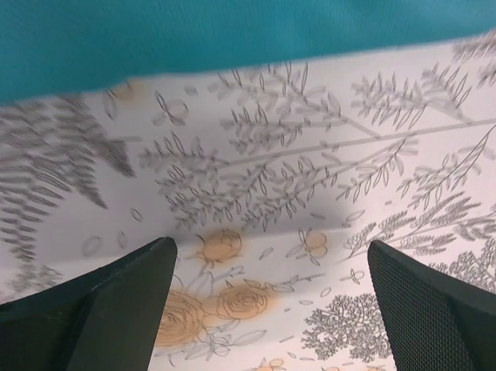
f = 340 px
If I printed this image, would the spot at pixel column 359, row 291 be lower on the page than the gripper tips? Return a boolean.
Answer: True
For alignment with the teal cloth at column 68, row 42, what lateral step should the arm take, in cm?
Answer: Left by 6.2 cm
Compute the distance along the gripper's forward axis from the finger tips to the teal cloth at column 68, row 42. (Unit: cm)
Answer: 2.3 cm
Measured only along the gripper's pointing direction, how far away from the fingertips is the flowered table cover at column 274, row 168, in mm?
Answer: 19 mm
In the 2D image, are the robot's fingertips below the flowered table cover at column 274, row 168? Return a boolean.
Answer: True
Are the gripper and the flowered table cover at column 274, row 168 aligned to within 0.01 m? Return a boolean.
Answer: False
